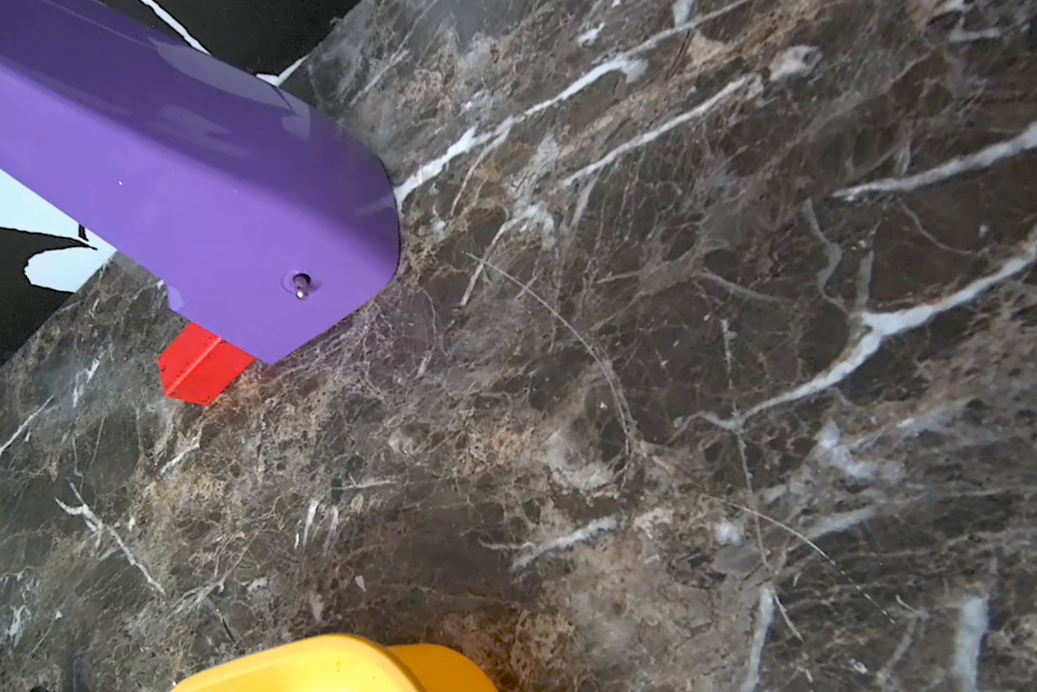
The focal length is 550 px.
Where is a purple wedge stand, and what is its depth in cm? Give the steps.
Position in the image: (174, 152)
Edges: (41, 195), (148, 28)
Size in pixels = sqrt((148 - 41)^2 + (195 - 28)^2) = 198 px
Actual size: about 7.7 cm
Distance = focal length * actual size / size in pixels = 550 * 7.7 / 198 = 21.4 cm
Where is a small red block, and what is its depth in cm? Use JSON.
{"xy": [202, 361], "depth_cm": 32.7}
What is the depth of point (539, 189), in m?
0.261
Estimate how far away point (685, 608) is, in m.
0.197
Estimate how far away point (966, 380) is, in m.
0.169
